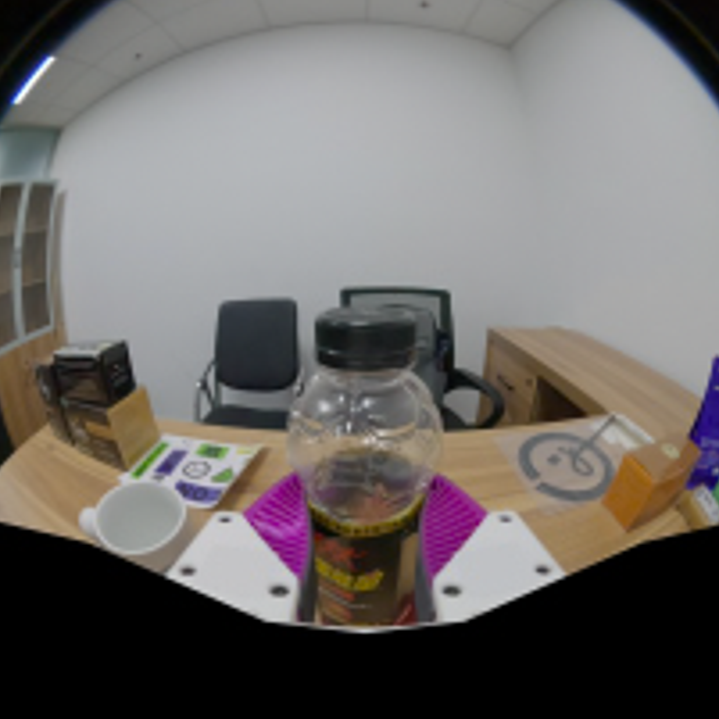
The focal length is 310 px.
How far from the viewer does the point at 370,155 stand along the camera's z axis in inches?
51.32

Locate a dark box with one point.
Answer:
(94, 388)

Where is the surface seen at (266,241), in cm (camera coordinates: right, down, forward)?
(-46.7, -58.4, 143.3)

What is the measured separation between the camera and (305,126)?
4.092 ft

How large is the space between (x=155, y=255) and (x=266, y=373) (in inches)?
40.43

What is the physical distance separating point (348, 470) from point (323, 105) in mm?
1758

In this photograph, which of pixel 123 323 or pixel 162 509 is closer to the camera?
pixel 162 509

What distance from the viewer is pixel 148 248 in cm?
141.6

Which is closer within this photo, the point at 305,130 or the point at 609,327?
the point at 609,327

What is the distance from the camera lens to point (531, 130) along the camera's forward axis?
1.205 meters

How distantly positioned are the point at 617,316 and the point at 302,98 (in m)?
1.817

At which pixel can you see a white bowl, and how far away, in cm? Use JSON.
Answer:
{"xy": [134, 516], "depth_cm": 18.7}

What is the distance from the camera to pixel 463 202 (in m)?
1.371

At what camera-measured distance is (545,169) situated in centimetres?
120.8

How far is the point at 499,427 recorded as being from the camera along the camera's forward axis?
1.065m

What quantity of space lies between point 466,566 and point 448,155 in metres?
1.697

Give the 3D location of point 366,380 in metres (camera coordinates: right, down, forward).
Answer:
(0.002, 0.007, 0.099)

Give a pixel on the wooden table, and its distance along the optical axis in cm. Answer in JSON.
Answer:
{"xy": [481, 459], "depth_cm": 39.1}

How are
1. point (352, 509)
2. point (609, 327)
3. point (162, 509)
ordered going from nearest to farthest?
1. point (352, 509)
2. point (162, 509)
3. point (609, 327)

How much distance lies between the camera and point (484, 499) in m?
0.316
